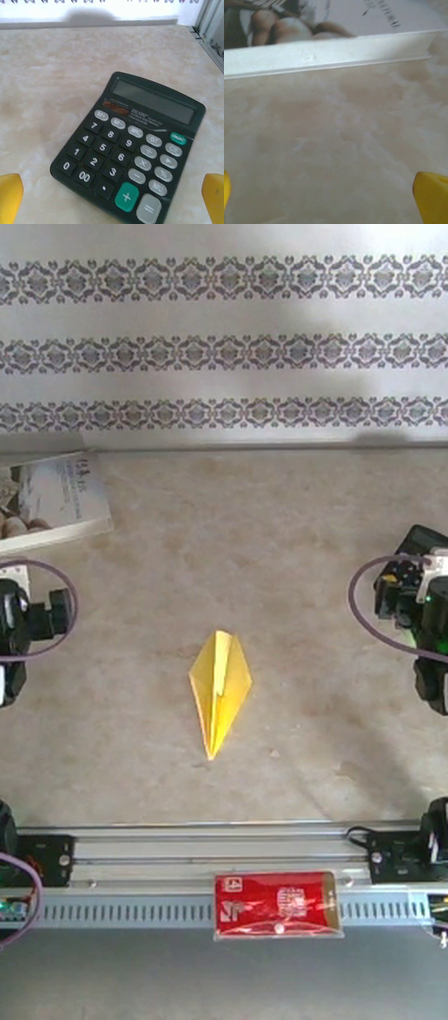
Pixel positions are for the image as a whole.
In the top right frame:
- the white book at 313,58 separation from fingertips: 6 inches
